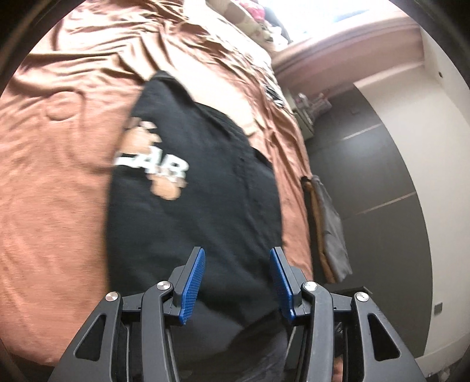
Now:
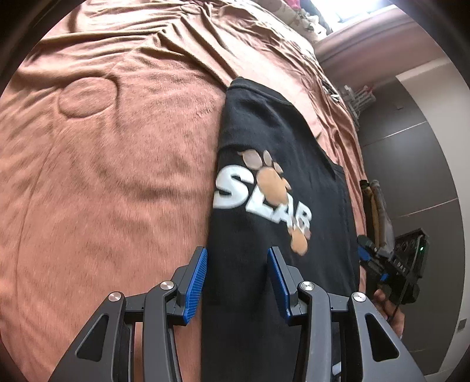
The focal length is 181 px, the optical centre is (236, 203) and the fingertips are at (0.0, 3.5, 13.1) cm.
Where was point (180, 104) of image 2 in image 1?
[125, 112]
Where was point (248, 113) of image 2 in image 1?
[179, 116]
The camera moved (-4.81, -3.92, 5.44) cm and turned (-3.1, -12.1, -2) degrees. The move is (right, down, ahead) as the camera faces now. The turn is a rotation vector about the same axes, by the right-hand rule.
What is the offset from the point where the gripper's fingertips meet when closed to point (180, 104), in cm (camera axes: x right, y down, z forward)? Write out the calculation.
In image 1: (125, 112)
Lens distortion: too large to triangulate
Estimated depth: about 14.5 cm
Right of the camera: about -5.2 cm
Down from the camera: about -9.3 cm
From the fingertips = (right, down, depth) - fingertips = (-5.2, -9.3, 14.5) - (0.0, 3.5, 13.1) = (-5.2, -12.8, 1.4) cm
Between the fingers? no
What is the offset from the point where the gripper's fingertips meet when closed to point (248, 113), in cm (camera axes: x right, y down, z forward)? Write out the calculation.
In image 1: (179, 116)
Lens distortion: too large to triangulate
Estimated depth: about 16.4 cm
Right of the camera: about 1.2 cm
Down from the camera: about -9.0 cm
From the fingertips = (right, down, depth) - fingertips = (1.2, -9.0, 16.4) - (0.0, 3.5, 13.1) = (1.2, -12.5, 3.3) cm
Between the fingers? no
